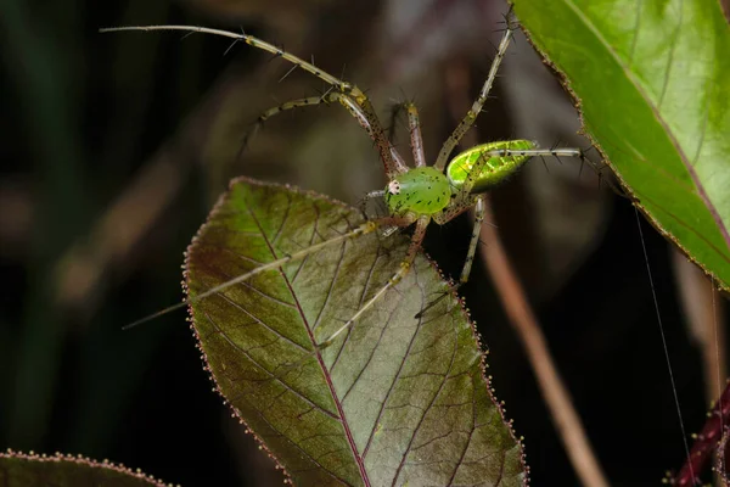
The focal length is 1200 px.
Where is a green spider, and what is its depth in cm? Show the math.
Position in the image: (404, 182)
Edges: (108, 28), (583, 160)
Size in pixels = √((583 - 108)² + (160 - 28)²) = 493 px
True size ≈ 4.0 cm
Depth = focal length · true size / size in pixels = 1200 · 4.0 / 493 = 9.7 cm
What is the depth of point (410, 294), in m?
0.07
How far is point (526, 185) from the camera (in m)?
0.11
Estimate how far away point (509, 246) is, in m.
0.11
